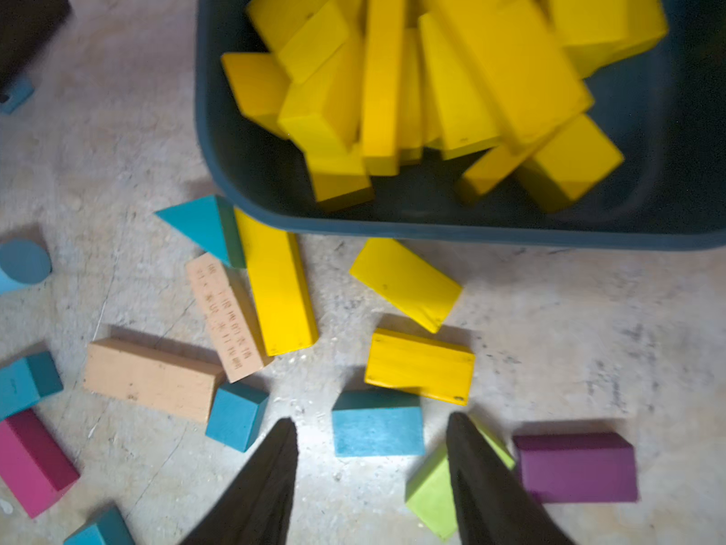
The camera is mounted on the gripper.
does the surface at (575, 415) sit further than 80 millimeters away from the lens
yes
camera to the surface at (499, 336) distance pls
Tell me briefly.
About 182 millimeters from the camera.
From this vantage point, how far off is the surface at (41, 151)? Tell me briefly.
That's 221 millimeters.
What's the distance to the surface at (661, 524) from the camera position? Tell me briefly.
Close to 173 millimeters.
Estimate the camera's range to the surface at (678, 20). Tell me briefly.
157 millimeters.
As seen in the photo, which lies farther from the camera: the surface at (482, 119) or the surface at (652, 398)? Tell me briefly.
It's the surface at (652, 398).
